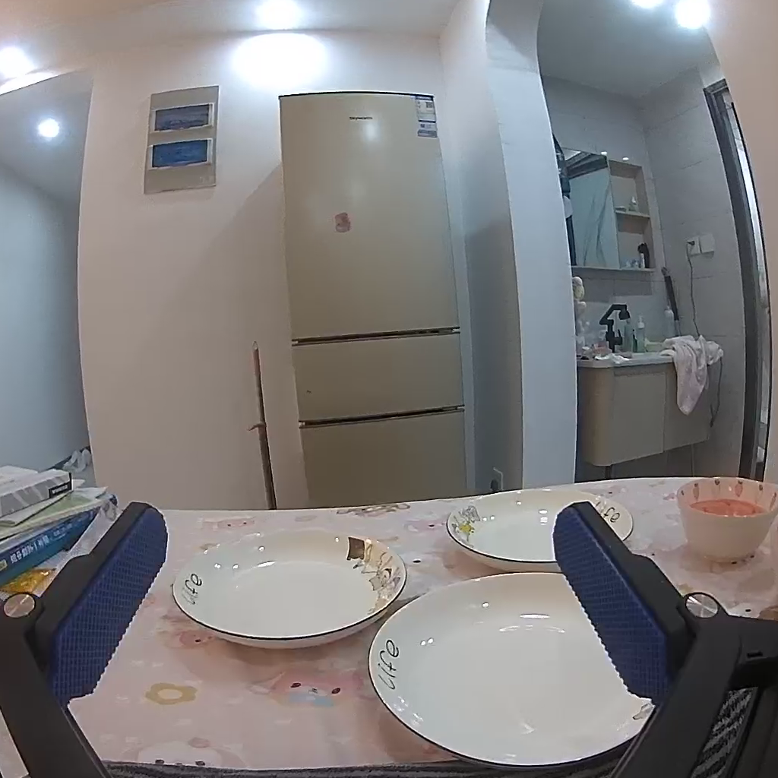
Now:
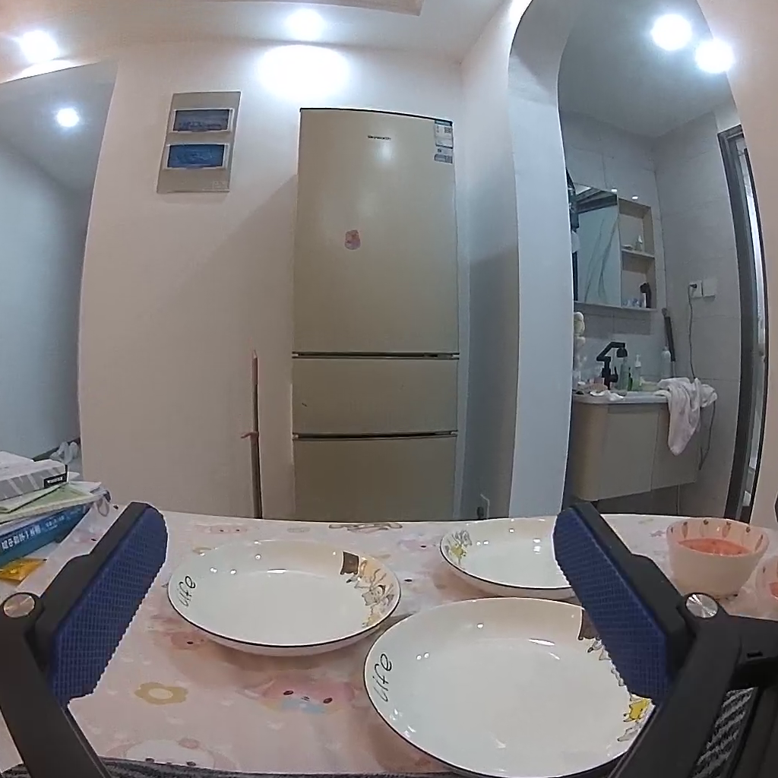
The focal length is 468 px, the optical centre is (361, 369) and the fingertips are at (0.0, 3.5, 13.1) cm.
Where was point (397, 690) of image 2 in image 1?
[404, 677]
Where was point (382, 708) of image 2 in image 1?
[388, 697]
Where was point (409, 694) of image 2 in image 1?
[414, 681]
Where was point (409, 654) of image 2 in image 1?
[414, 639]
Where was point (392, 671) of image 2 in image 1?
[399, 657]
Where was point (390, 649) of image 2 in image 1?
[396, 634]
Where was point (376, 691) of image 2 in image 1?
[382, 680]
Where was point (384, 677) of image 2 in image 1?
[391, 664]
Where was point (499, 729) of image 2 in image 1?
[511, 713]
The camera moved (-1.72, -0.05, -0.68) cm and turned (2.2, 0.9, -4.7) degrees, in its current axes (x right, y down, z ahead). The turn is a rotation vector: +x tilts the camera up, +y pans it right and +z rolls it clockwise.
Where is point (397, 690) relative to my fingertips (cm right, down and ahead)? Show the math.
In image 1: (404, 677)
Lens distortion: too large to triangulate
Depth ~ 26.1 cm
Right of the camera ~ 2.5 cm
Down from the camera ~ 21.6 cm
Offset = (right, down, depth) - fingertips = (2.5, 21.6, 26.1) - (0.0, 3.5, 13.1) = (2.5, 18.1, 13.0) cm
Is that point where the fingertips would close? no
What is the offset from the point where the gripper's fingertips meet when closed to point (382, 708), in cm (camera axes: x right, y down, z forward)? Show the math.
In image 1: (388, 697)
Lens distortion: too large to triangulate
Depth ~ 22.0 cm
Right of the camera ~ 1.2 cm
Down from the camera ~ 19.7 cm
Offset = (right, down, depth) - fingertips = (1.2, 19.7, 22.0) - (0.0, 3.5, 13.1) = (1.2, 16.2, 8.9) cm
Is that point where the fingertips would close? no
